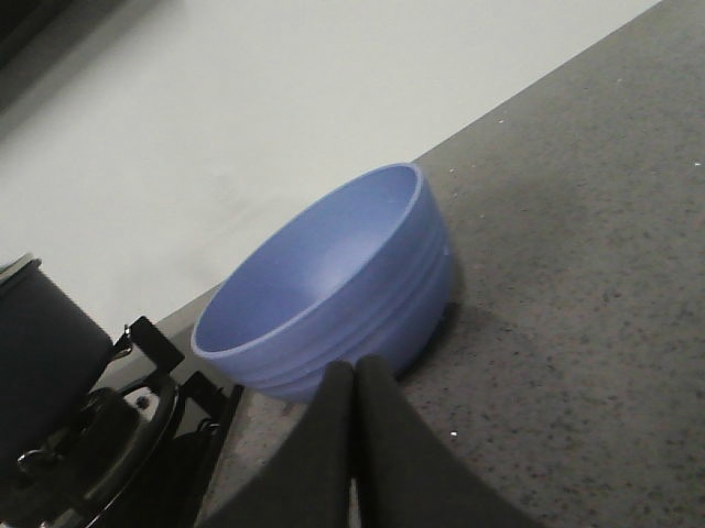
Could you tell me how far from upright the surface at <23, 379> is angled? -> 1 deg
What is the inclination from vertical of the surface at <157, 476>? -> 89 deg
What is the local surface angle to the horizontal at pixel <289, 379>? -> 75 deg
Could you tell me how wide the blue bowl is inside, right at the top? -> 15 centimeters
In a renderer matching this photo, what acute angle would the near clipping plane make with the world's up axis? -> 20 deg
